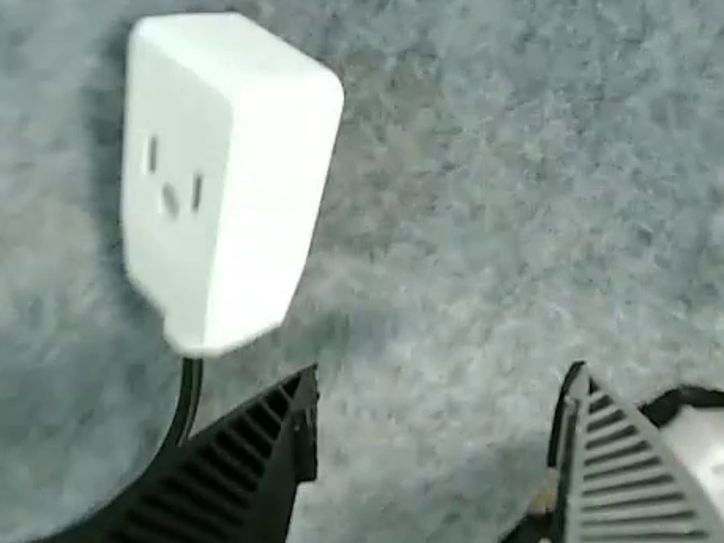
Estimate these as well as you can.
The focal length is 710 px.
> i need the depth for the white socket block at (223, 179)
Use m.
0.106
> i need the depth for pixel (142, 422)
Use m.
0.160
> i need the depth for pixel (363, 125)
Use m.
0.134
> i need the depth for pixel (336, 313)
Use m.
0.153
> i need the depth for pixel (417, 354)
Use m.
0.162
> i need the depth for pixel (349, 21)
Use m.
0.124
